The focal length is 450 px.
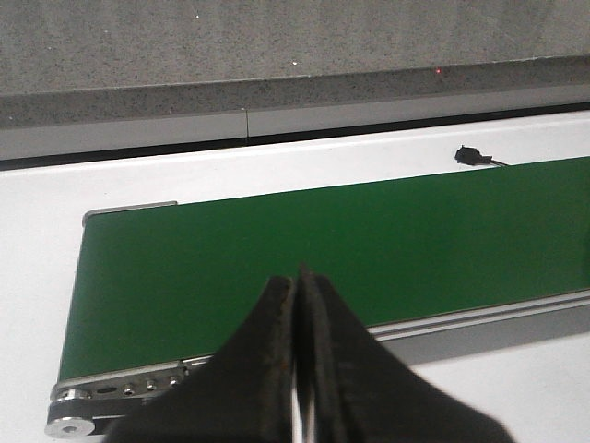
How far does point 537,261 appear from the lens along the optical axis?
36.5cm

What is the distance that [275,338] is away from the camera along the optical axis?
0.082 m

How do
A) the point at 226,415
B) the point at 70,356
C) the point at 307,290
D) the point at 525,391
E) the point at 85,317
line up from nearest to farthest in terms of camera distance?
1. the point at 226,415
2. the point at 307,290
3. the point at 70,356
4. the point at 85,317
5. the point at 525,391

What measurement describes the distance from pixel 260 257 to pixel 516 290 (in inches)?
7.81

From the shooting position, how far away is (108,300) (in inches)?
12.99

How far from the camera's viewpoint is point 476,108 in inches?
24.83

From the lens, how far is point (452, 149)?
589 millimetres

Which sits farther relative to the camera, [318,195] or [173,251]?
[318,195]

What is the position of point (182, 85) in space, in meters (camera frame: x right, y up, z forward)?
(-0.126, 0.129, 0.505)

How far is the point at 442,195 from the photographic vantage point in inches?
16.60

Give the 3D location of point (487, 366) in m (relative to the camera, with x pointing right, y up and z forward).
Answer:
(0.156, -0.135, 0.371)

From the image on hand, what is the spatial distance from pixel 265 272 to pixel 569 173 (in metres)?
0.316

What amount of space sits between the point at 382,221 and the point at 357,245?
1.45 inches

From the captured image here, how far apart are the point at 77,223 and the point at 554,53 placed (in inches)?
24.07

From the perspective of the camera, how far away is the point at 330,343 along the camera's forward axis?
0.264 feet

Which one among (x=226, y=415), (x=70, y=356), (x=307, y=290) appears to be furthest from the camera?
(x=70, y=356)

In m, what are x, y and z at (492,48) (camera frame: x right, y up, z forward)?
(0.257, 0.199, 0.594)

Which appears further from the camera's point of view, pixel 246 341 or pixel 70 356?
pixel 70 356

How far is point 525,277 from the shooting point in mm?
354

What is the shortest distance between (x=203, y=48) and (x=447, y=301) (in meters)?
0.421

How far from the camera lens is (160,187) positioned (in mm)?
520

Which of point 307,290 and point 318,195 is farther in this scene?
point 318,195

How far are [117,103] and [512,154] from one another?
48.6 cm
